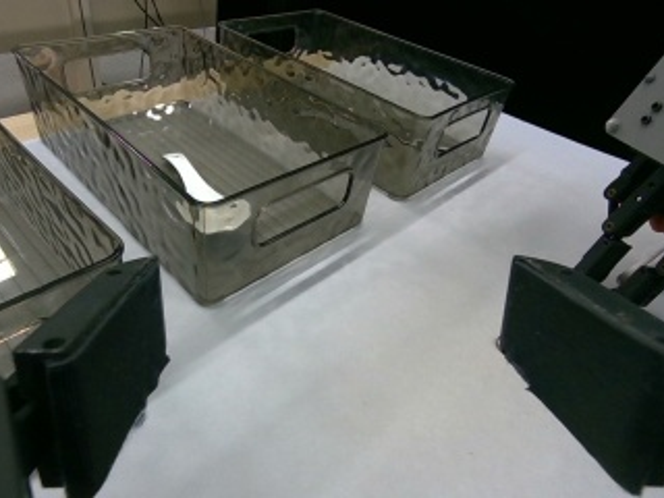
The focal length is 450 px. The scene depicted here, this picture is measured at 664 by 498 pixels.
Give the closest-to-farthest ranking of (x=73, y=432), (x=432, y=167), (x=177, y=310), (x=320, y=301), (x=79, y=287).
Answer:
(x=73, y=432) < (x=79, y=287) < (x=177, y=310) < (x=320, y=301) < (x=432, y=167)

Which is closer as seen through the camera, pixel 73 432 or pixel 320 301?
pixel 73 432

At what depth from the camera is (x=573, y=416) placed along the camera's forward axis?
3.17 inches

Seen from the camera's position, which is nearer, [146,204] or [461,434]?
[461,434]

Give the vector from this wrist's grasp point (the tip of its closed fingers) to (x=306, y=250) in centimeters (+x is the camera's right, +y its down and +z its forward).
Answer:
(-1.9, -0.7, 19.7)

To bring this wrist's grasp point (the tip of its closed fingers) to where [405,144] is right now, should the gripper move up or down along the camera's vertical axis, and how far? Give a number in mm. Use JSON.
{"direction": "up", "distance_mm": 89}

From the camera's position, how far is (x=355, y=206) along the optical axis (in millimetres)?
328

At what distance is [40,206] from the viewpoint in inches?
9.81

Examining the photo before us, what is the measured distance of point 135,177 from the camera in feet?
0.839

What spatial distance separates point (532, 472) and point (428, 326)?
92 millimetres

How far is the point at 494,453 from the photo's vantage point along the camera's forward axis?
0.226m

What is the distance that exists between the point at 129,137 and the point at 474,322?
1.073 ft

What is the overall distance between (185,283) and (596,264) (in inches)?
10.36

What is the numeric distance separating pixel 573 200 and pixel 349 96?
0.235 m

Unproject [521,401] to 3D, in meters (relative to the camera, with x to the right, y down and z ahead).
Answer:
(0.103, 0.083, 0.252)

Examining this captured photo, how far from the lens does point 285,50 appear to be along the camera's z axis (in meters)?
0.539

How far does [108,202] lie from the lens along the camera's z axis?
0.308 metres

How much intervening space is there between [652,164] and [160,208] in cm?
29.3

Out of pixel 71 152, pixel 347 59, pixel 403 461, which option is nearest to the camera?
pixel 403 461

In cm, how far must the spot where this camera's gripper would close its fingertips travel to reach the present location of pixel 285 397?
13.7

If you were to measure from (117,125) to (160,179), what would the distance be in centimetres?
22.3

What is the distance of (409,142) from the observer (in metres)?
0.352

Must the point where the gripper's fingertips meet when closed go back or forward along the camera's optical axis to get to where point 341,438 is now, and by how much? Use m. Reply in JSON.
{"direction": "forward", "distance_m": 0.104}

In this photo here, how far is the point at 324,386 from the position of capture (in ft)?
0.781

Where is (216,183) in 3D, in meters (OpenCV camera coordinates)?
(-0.094, -0.053, 0.361)

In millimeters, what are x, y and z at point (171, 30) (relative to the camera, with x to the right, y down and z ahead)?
(-152, -207, 413)
